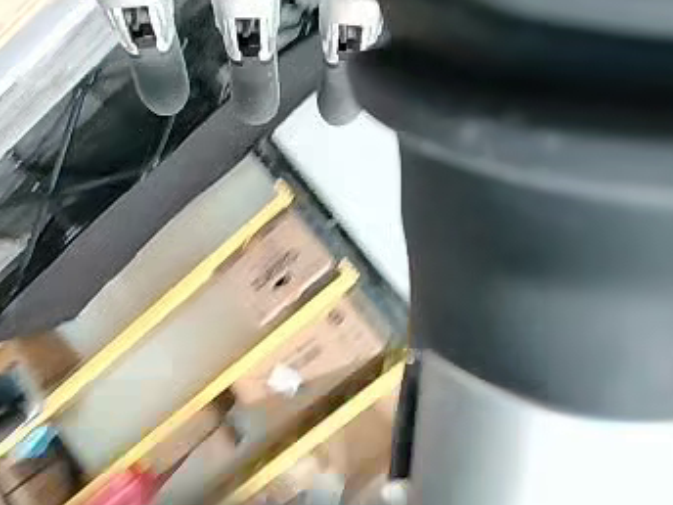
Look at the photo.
What's the depth to pixel (437, 71) in cm? Leave out the unit. 5.8
Out of pixel (464, 231) and pixel (120, 18), which is closer in? pixel (464, 231)
How far back from the lens is pixel (542, 155) in cm? Leave out the unit. 5.3
Could you estimate how far pixel (257, 47) is from the camera in cm? Leave out the unit. 16.0
What's the distance to pixel (537, 263) from the camera position in cm? Leave out the unit. 6.3
